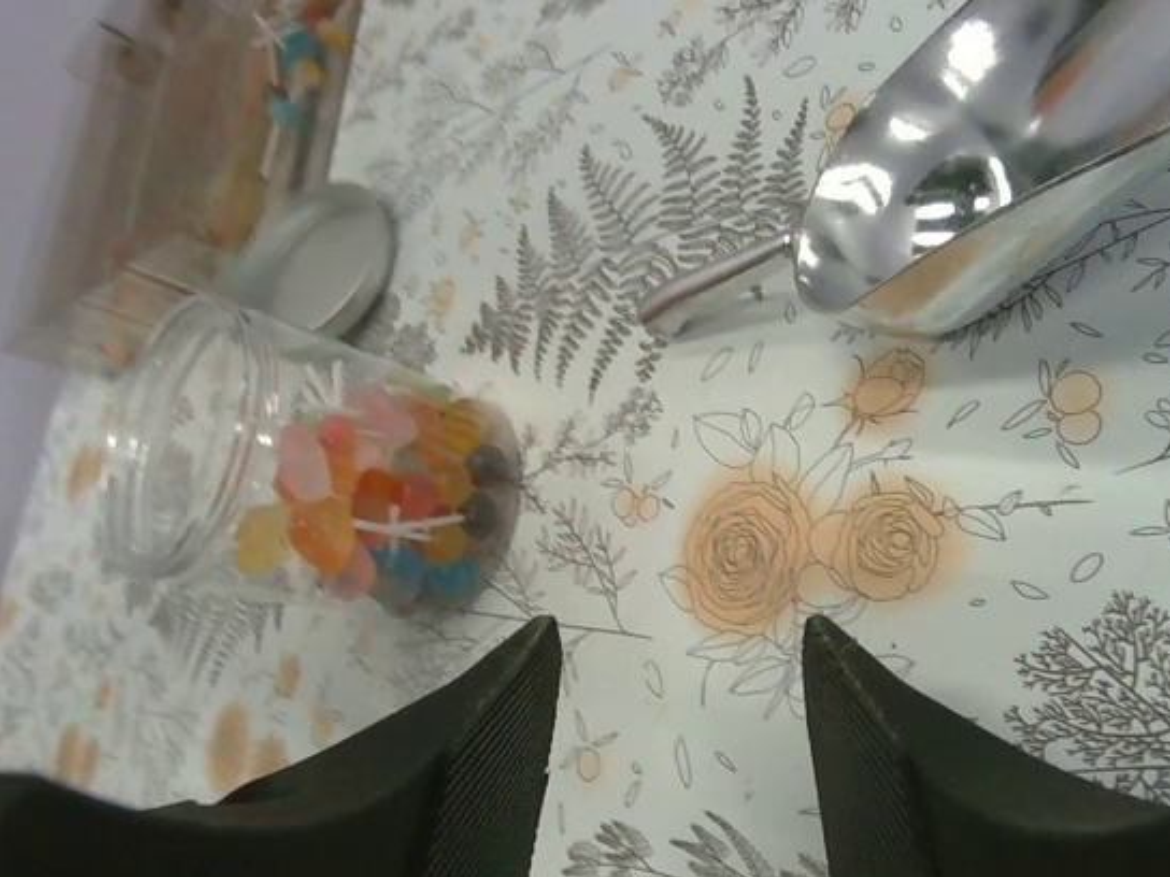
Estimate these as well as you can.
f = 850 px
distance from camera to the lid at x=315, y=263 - 42.8 centimeters
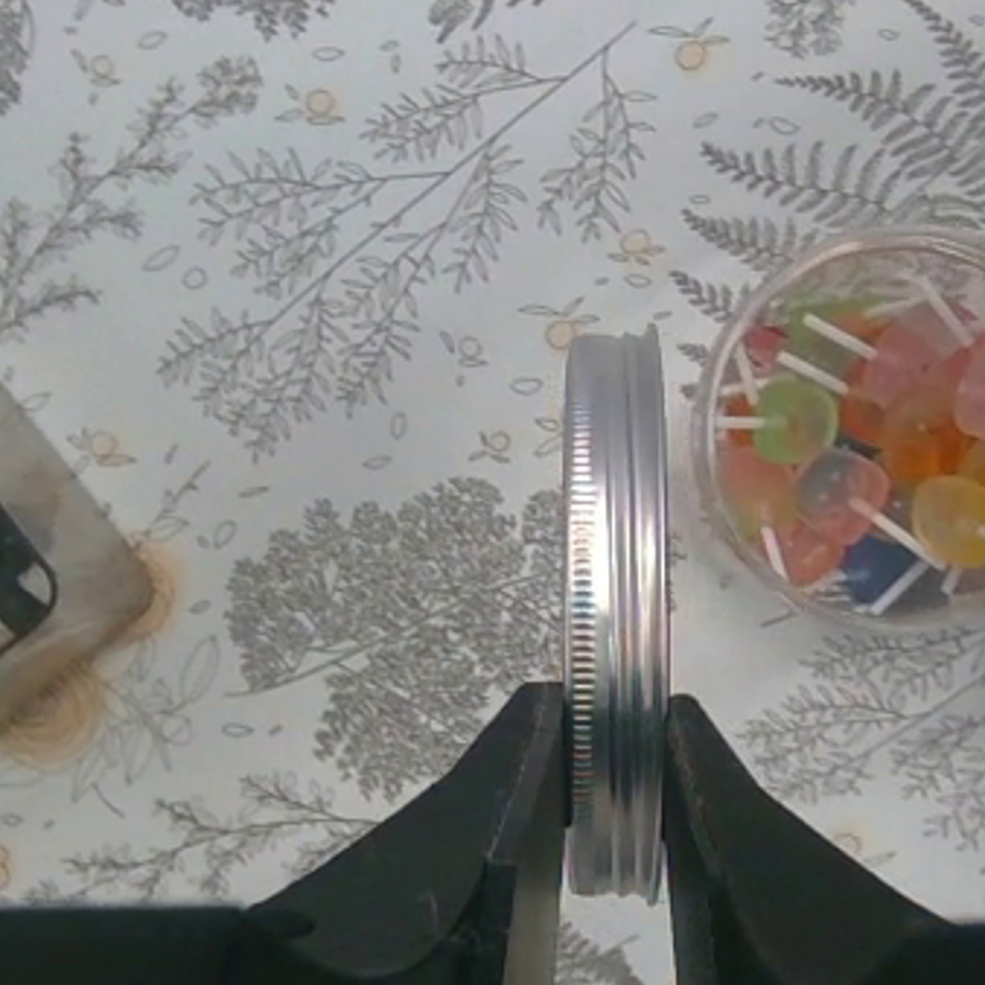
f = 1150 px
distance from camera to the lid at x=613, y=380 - 14.1 centimeters
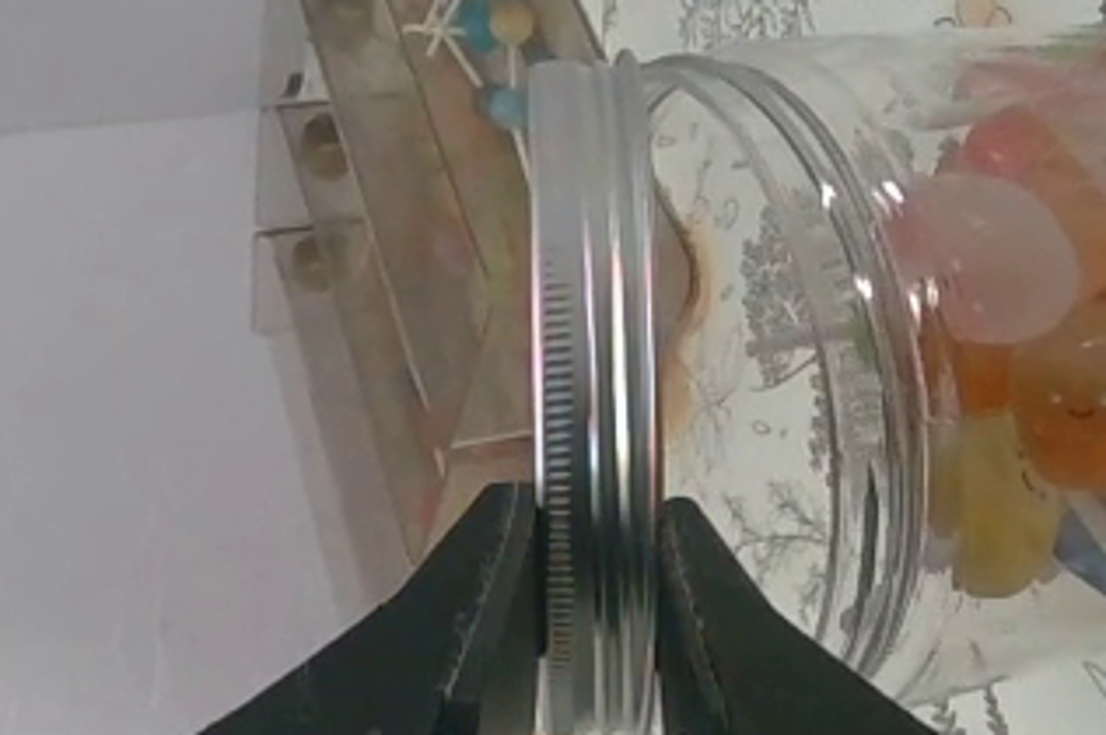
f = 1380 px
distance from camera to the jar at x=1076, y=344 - 15.2 centimeters
